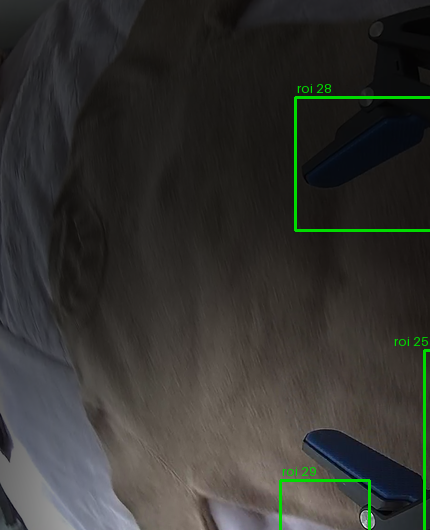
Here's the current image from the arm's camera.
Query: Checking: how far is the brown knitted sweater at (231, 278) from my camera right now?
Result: Maybe 20.0 cm.
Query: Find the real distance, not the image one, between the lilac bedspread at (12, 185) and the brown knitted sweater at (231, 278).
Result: Estimated: 37.3 cm.
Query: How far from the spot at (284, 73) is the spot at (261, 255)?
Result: Roughly 13.4 cm in a straight line.
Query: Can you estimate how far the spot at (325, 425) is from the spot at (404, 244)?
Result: Estimated: 13.1 cm.
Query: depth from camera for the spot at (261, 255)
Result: About 18.7 cm.
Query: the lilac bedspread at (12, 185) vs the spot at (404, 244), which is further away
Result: The lilac bedspread at (12, 185), I'd say.
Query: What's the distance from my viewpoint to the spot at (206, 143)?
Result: That's 20.4 cm.
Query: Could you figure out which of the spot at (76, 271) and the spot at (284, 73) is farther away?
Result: The spot at (76, 271) is the farther one.
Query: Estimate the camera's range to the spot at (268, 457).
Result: Approximately 18.6 cm.
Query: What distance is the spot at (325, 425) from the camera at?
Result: Roughly 16.5 cm.
